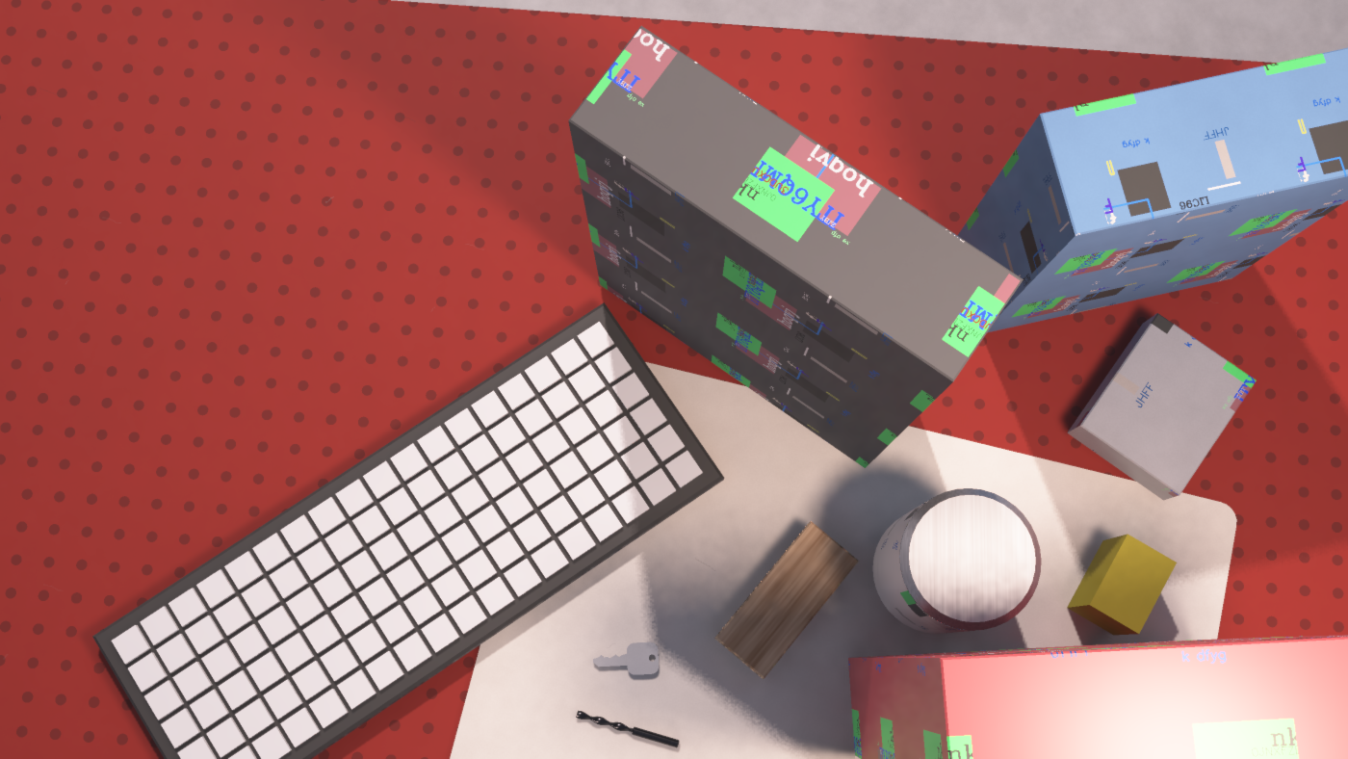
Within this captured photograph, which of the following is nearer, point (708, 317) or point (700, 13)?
point (708, 317)

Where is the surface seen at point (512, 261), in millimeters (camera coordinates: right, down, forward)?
(-101, -74, 880)

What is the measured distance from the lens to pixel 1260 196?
67.3cm

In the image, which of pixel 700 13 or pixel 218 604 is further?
pixel 700 13

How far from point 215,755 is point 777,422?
380 millimetres

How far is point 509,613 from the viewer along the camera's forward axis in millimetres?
823

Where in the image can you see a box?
(775, 251)

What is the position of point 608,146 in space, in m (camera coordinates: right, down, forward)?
(-0.028, -0.100, 0.604)

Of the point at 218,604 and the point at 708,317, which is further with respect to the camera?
the point at 218,604

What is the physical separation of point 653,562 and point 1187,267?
0.354m

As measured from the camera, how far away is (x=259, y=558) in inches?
32.51

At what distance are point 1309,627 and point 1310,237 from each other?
24.2cm

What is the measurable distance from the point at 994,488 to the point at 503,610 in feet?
0.992

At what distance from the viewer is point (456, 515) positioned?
0.831m

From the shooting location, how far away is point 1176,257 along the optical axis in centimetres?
77.3

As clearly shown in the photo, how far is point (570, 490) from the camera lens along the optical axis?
0.834 metres

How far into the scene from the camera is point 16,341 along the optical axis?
2.854 feet

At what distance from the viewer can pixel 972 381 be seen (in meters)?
0.866
